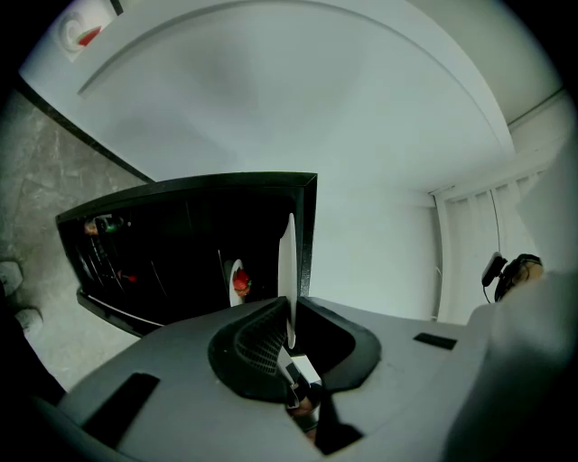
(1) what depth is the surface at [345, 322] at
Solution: 2.5 inches
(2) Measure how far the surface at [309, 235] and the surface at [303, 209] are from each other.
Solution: 1.8 inches
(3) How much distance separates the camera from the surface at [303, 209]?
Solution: 8.3 inches
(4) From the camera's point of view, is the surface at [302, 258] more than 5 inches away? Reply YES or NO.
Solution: YES
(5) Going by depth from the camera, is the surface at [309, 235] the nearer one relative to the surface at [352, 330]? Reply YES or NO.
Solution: NO
